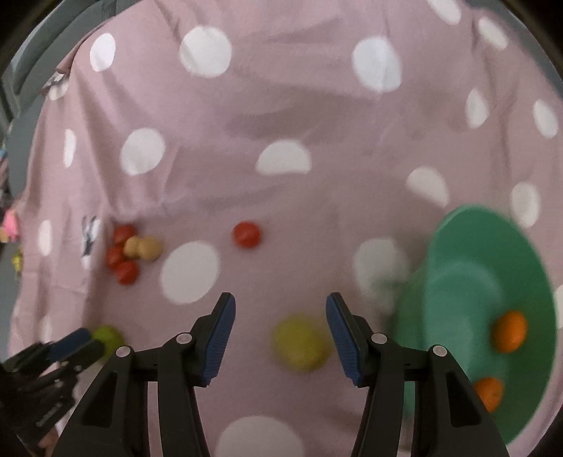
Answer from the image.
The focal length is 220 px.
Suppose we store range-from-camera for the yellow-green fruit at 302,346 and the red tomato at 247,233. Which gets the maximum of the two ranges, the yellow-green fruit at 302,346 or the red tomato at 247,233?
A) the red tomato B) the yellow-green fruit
A) the red tomato
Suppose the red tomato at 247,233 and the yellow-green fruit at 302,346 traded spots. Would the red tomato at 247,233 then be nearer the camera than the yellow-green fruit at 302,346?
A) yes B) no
A) yes
